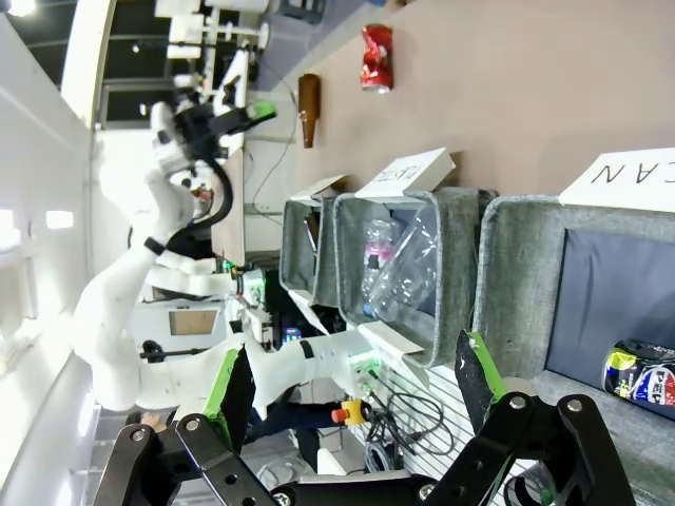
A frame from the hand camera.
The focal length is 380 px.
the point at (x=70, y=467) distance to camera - 97 in
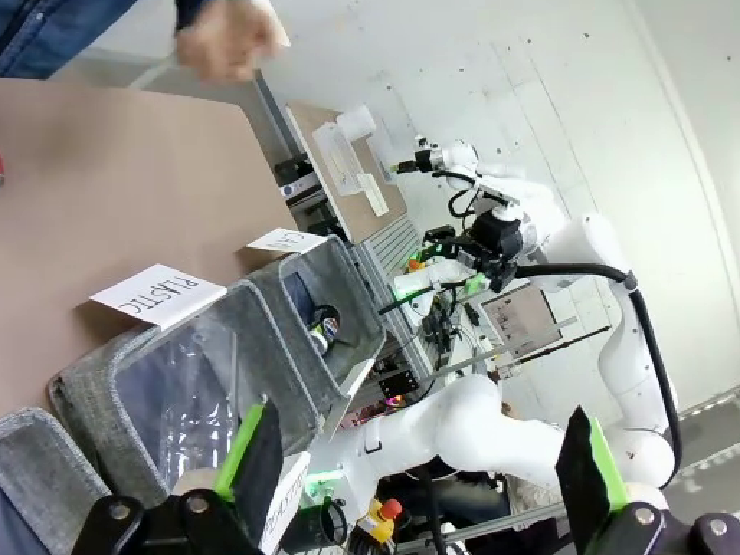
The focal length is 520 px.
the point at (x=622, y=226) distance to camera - 125 in
